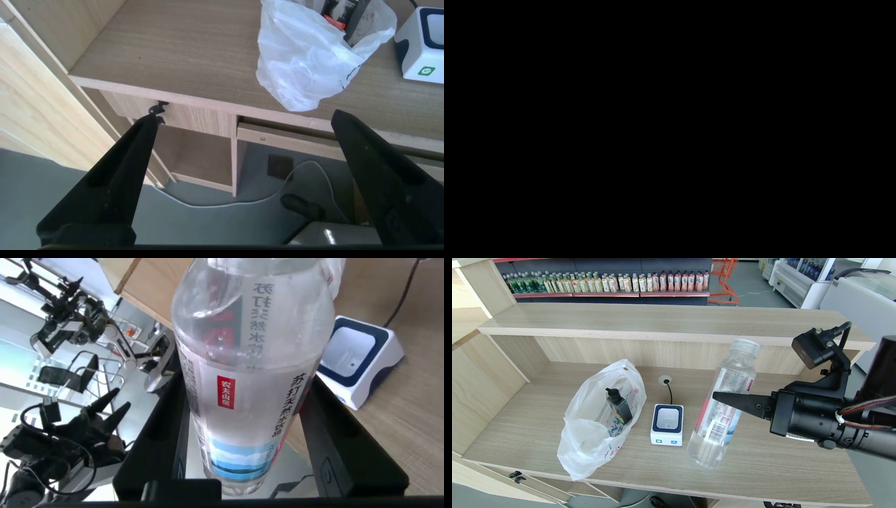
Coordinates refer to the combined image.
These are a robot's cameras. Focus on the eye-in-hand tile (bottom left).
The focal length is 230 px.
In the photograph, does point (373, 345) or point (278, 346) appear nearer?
point (278, 346)

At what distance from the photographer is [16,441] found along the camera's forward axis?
37.9 centimetres

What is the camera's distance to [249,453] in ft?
0.37

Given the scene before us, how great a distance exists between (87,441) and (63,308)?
140.5 centimetres

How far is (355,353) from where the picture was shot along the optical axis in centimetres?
33.3

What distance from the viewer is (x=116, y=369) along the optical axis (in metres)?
3.30

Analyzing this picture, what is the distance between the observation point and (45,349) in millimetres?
1349

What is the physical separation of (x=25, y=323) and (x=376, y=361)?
407.1 centimetres

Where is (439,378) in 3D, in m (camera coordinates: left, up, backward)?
(-0.302, 0.005, -0.310)

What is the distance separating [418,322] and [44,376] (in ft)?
12.01

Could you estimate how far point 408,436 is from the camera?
30.5 centimetres

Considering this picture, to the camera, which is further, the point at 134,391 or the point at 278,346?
the point at 134,391

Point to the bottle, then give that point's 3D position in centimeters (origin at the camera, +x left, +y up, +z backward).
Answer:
(250,377), at (-0.9, 0.1, -7.1)

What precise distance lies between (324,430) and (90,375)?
3.19m

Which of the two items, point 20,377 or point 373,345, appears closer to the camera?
point 373,345

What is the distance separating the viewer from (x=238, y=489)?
0.14m

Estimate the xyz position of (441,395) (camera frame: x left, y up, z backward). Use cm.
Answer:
(-29.6, -1.8, -30.1)

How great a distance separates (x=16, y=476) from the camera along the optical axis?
1.370ft
